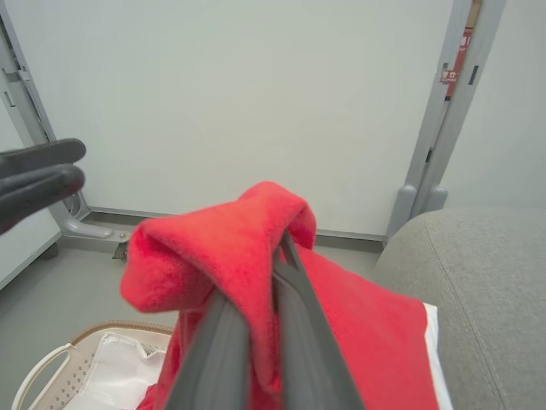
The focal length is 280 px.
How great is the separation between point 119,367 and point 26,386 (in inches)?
5.42

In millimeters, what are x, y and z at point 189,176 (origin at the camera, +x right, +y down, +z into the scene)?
(-232, -79, 758)

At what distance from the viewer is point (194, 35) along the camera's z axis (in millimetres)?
562

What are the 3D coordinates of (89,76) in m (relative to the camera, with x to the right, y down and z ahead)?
(-0.446, -0.313, 0.641)

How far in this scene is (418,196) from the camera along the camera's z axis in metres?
0.698

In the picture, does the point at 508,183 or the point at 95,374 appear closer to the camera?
the point at 95,374

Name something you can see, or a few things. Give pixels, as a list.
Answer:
- red garment [209,245]

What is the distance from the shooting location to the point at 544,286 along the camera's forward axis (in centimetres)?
28.3

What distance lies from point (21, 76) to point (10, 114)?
10.5cm

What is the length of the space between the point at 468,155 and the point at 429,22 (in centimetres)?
29.1

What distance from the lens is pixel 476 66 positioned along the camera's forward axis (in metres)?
0.541

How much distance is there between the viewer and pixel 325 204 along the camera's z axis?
2.446 feet

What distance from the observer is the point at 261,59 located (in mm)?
575

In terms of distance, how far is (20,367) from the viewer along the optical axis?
0.529 meters

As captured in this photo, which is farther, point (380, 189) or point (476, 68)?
point (380, 189)

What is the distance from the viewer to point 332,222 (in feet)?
2.536

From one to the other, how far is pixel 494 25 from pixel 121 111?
80.5 centimetres

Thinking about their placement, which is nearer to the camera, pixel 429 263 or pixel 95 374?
pixel 429 263
